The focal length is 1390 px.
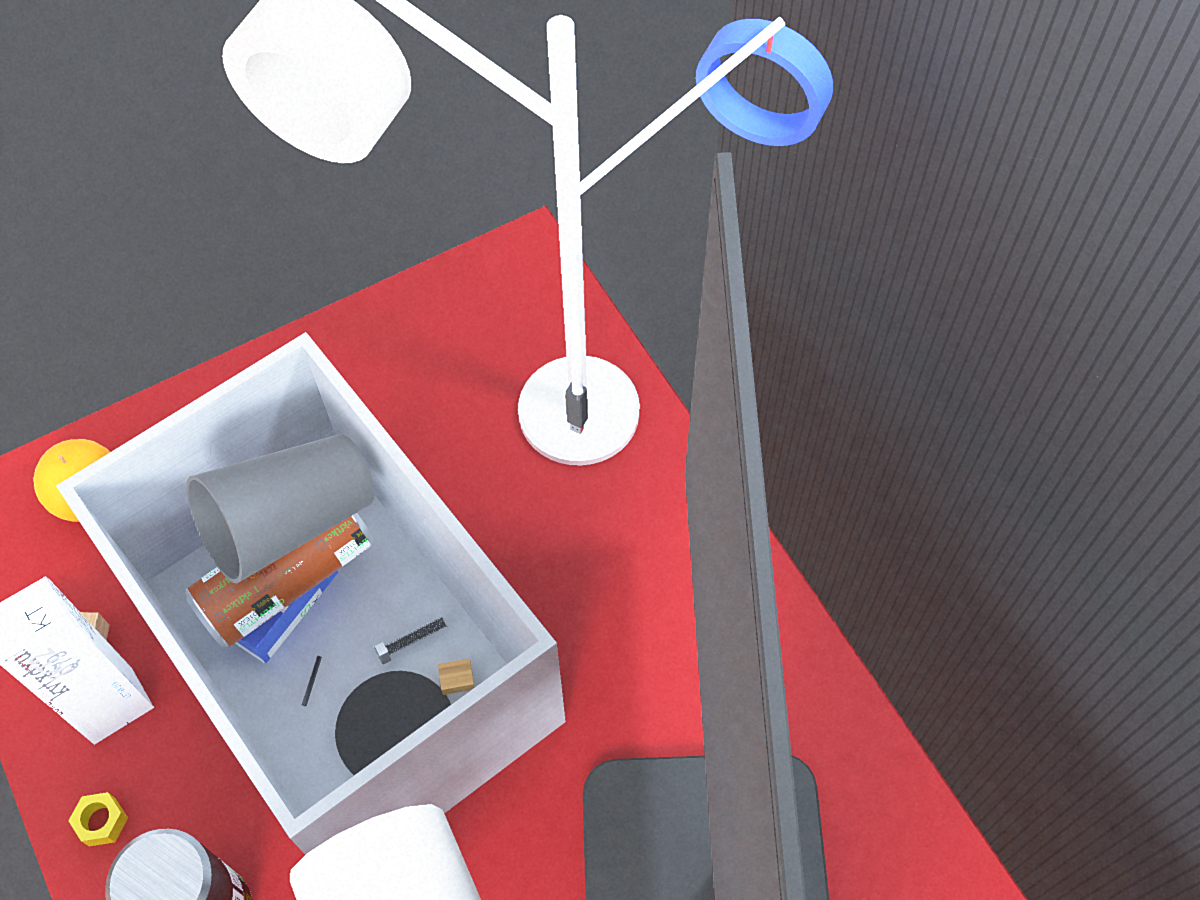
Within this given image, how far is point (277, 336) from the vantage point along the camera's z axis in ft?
3.942

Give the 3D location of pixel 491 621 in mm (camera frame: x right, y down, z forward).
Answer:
(-78, 124, 1002)

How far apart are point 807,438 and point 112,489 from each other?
0.766 m

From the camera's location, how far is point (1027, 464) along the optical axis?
1096 millimetres

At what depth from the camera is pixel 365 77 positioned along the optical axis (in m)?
0.846

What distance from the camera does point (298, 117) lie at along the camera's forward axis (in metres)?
0.914

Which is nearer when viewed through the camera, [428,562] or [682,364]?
[428,562]

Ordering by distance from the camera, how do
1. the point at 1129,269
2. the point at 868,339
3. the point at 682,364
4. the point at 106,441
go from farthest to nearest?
the point at 682,364 > the point at 868,339 > the point at 106,441 > the point at 1129,269

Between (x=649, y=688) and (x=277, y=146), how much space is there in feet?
4.407

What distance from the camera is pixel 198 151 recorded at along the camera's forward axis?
210.4 cm

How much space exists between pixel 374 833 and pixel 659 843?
351mm

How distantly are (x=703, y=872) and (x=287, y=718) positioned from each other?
327 mm

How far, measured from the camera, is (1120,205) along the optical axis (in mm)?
850

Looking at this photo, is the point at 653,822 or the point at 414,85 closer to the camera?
the point at 653,822

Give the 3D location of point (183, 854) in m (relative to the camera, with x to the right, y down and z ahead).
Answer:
(-0.262, 0.255, 0.875)

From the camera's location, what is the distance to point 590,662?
1.060m

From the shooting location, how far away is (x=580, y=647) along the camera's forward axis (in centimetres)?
106.6

